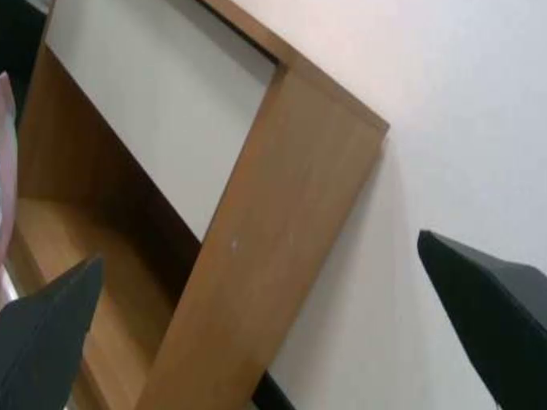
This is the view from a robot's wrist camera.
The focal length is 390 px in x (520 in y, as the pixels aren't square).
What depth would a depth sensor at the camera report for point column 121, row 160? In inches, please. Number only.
29.0
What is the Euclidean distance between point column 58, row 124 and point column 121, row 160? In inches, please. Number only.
5.8
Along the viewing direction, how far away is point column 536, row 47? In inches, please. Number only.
20.9
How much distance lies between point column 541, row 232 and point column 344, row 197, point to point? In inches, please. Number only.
9.7
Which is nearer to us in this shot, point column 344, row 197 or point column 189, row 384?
point column 189, row 384
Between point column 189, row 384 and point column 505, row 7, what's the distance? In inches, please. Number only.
21.9
